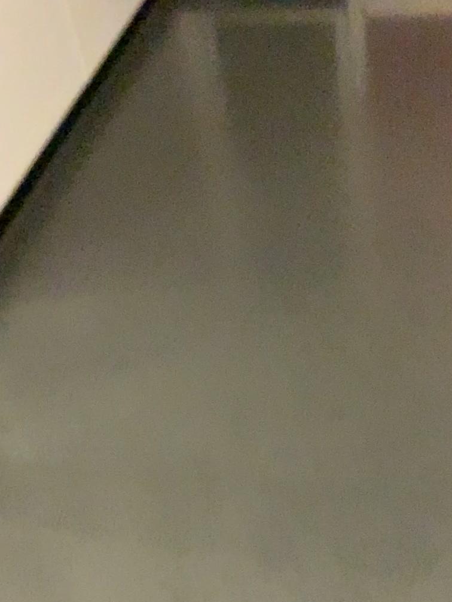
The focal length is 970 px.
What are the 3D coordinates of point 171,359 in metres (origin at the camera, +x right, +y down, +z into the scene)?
(-0.10, 0.11, 1.80)

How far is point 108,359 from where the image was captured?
1.82m

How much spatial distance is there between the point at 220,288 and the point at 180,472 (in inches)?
18.6

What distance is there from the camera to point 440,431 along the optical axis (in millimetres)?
1570

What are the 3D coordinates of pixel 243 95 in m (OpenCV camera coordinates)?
(0.05, -0.53, 2.54)

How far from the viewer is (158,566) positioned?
145cm

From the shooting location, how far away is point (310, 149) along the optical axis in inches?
90.6

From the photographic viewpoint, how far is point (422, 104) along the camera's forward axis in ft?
7.82

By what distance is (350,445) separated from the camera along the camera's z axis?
1576mm

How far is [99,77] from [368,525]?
65.0 inches

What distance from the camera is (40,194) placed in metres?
2.32

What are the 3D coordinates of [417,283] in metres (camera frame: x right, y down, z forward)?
(0.37, -0.03, 1.87)

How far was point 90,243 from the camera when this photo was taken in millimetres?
2126

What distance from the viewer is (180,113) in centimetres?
251
